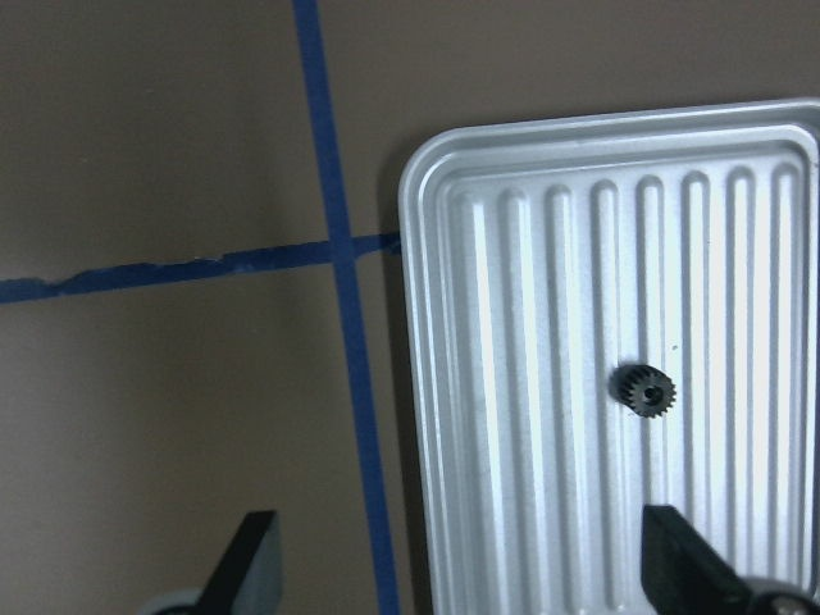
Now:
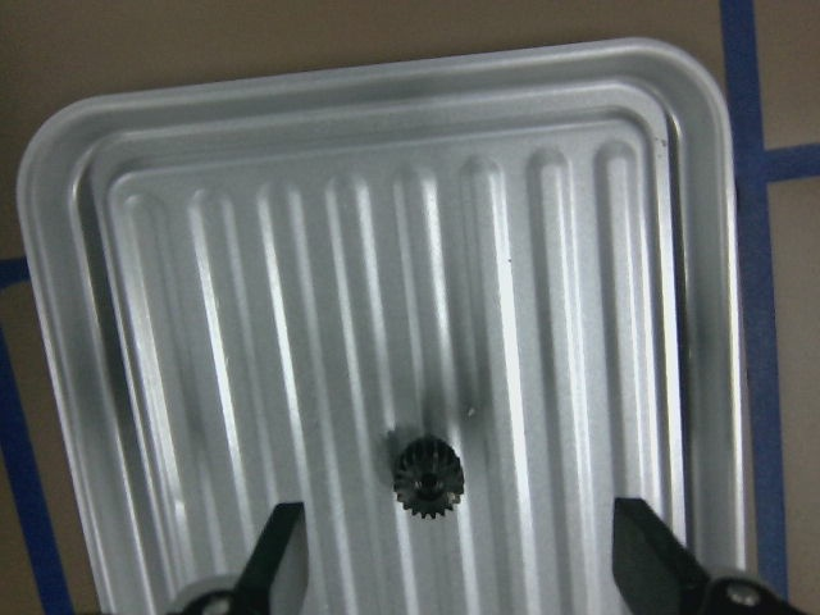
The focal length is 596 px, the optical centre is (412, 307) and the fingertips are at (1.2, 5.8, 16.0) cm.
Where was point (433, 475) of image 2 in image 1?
[652, 389]
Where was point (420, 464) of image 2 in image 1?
[644, 381]
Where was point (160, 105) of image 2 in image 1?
[492, 135]
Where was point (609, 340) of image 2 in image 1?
[772, 299]
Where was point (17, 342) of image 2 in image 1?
[365, 293]
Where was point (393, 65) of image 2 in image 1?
[643, 112]
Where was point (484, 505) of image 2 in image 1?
[679, 412]
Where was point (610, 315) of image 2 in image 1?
[775, 282]
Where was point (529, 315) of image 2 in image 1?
[720, 281]
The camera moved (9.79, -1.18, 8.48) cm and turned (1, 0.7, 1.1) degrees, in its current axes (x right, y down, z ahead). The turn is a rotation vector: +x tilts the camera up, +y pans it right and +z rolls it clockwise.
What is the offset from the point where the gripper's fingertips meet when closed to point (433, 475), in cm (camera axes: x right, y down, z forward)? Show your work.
Match in image 1: (652, 389)
Lens distortion: small
With the camera's turn undone = (652, 389) rotated by (-1, -0.7, -1.1) degrees = (646, 395)
Shift in x = 646 - 433 = 213 px
Pixels from centre = 646 - 412 = 234 px
Depth = (focal length × move right - pixels from centre × move ahead) / shift = (596 × 9.79 - 234 × 8.48) / 213 = (5834.84 - 1984.32) / 213 = 3850.52 / 213 = 18.1 cm
Right of the camera = (x - centre x) × depth / focal length = (433 - 412) × 18.1 / 596 = 0.6 cm
Down from the camera = (y - centre y) × depth / focal length = (475 - 307) × 18.1 / 596 = 5.1 cm
Offset = (right, down, depth) - fingertips = (0.6, 5.1, 18.1) - (1.2, 5.8, 16.0) = (-0.6, -0.7, 2.1) cm
Would the fingertips close on that exact spot? no
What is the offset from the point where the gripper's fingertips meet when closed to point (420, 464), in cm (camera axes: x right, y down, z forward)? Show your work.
Match in image 1: (644, 381)
Lens distortion: small
With the camera's turn undone = (644, 381) rotated by (-1, -0.7, -1.1) degrees = (638, 387)
Shift in x = 638 - 420 = 218 px
Pixels from centre = 638 - 412 = 226 px
Depth = (focal length × move right - pixels from centre × move ahead) / shift = (596 × 9.79 - 226 × 8.48) / 218 = (5834.84 - 1916.48) / 218 = 3918.36 / 218 = 18.0 cm
Right of the camera = (x - centre x) × depth / focal length = (420 - 412) × 18.0 / 596 = 0.2 cm
Down from the camera = (y - centre y) × depth / focal length = (464 - 307) × 18.0 / 596 = 4.7 cm
Offset = (right, down, depth) - fingertips = (0.2, 4.7, 18.0) - (1.2, 5.8, 16.0) = (-1.0, -1.1, 2.0) cm
Would the fingertips close on that exact spot? no
